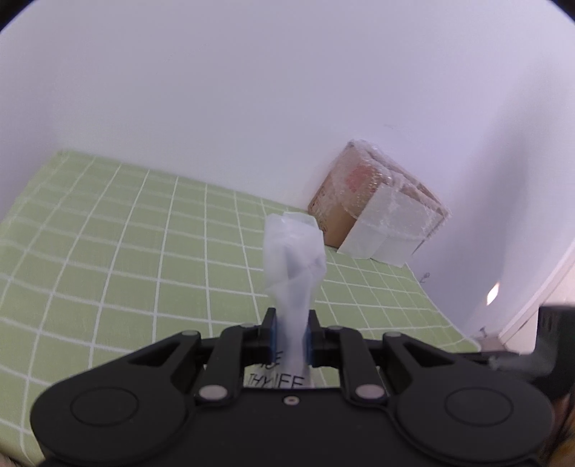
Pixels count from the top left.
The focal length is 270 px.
### depth check: the point at (149, 234) vs the point at (378, 389), which is farther
Return JSON.
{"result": "point at (149, 234)"}

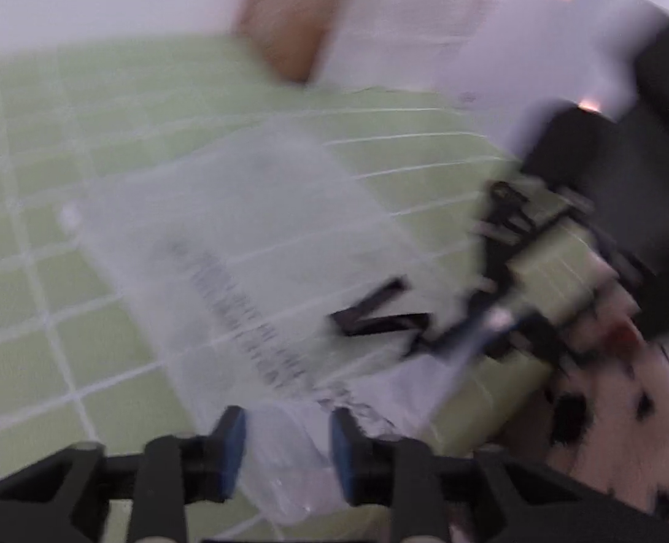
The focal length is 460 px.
### depth check: the point at (118, 161) vs the point at (580, 16), which is farther
Return JSON.
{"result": "point at (580, 16)"}

